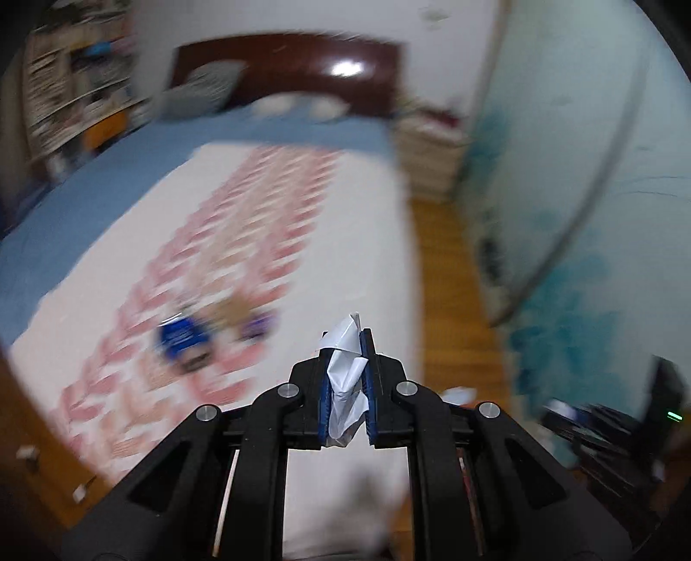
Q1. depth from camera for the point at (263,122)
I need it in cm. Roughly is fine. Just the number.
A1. 125

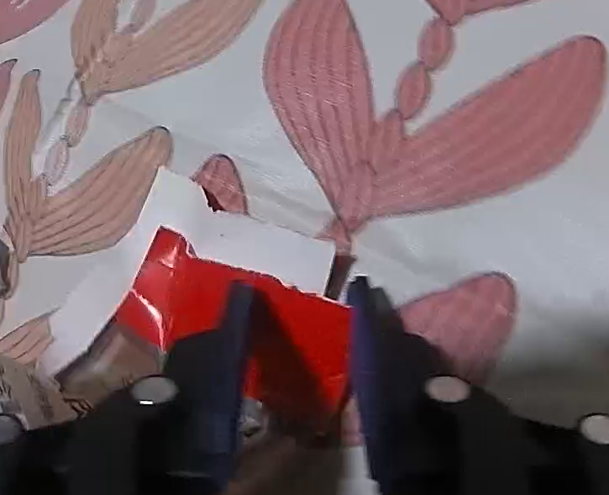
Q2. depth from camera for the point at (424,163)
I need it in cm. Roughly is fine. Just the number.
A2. 11

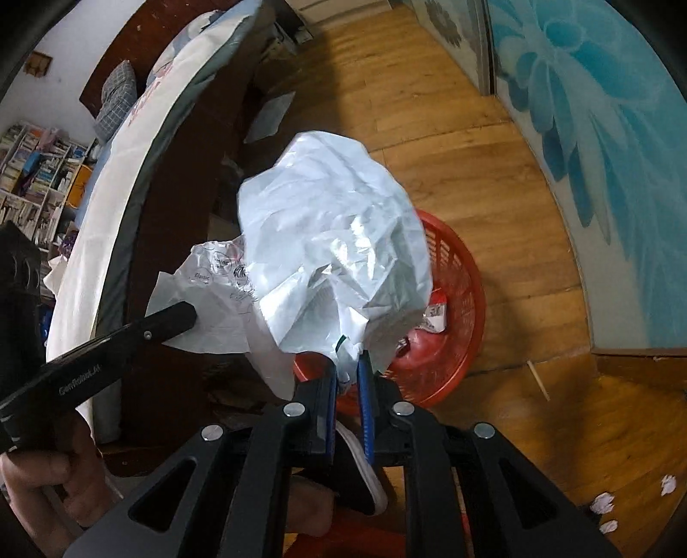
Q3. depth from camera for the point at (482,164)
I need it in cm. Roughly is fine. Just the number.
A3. 54

